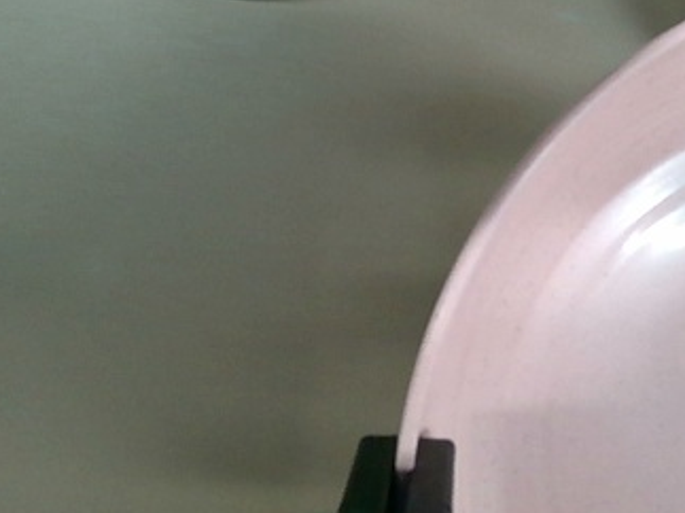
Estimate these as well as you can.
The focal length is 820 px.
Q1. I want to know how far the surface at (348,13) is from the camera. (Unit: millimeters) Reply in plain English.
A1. The camera is 336mm from the surface at (348,13).

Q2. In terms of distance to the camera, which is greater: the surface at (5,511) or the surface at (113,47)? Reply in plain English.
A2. The surface at (5,511) sits farther back.

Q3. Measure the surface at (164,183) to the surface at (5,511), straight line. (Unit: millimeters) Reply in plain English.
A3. I get 166mm.

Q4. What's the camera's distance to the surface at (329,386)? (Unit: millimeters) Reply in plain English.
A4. It's 379mm away.

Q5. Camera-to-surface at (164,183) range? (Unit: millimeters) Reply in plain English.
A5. It's roughly 355mm from the lens.

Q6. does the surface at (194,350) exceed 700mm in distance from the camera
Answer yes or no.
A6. No

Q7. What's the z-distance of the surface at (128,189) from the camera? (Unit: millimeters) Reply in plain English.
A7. Close to 356mm.

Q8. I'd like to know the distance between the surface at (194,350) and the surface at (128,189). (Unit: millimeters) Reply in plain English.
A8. 75mm or so.

